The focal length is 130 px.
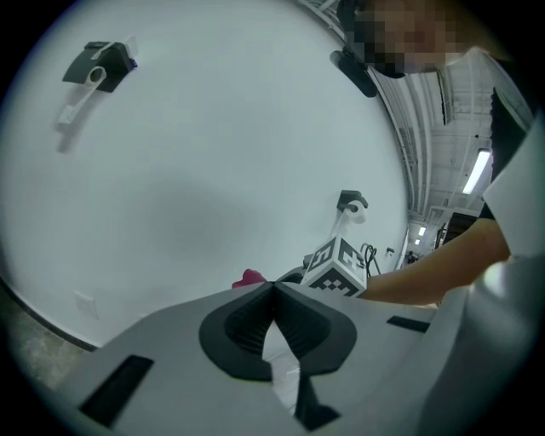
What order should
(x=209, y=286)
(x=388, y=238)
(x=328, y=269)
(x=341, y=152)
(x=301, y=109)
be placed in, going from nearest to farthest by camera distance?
1. (x=328, y=269)
2. (x=209, y=286)
3. (x=301, y=109)
4. (x=341, y=152)
5. (x=388, y=238)

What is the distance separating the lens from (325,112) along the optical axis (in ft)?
1.57

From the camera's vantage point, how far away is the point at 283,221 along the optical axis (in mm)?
454

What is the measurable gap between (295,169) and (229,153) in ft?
0.77

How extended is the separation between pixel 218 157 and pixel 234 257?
0.972ft

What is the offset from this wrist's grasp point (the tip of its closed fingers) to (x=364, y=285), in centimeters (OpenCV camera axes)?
(11.4, 3.5, 2.4)

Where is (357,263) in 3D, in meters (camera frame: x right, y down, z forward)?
(0.125, 0.066, 0.160)

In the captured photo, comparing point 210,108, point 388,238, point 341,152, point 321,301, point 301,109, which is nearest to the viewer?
point 321,301

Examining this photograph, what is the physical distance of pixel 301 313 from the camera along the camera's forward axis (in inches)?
2.79

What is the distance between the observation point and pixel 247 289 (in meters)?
0.09

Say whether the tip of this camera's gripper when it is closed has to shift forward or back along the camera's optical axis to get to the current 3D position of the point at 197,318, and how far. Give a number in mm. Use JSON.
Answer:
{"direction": "back", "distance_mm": 58}

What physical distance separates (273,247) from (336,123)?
679mm

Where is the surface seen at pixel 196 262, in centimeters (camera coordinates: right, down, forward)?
(-21.3, 12.8, 32.9)

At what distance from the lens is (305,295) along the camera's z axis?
81 millimetres

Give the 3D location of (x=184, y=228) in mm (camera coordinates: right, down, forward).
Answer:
(-227, 28, 302)

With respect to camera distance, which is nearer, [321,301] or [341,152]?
[321,301]

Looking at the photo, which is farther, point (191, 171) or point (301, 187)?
point (301, 187)

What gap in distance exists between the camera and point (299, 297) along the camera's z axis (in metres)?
0.08

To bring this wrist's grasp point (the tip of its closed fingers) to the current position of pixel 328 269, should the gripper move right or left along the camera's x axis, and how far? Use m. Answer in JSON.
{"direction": "right", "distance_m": 0.062}

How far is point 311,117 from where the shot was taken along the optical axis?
443mm

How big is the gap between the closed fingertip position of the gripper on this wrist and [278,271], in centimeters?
40.4

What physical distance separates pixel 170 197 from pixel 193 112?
0.773 feet

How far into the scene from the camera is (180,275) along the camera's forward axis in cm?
30.9

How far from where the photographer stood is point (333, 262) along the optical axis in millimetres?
140

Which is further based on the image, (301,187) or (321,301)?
(301,187)

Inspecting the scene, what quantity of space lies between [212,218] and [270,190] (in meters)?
0.20

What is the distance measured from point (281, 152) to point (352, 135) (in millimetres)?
553
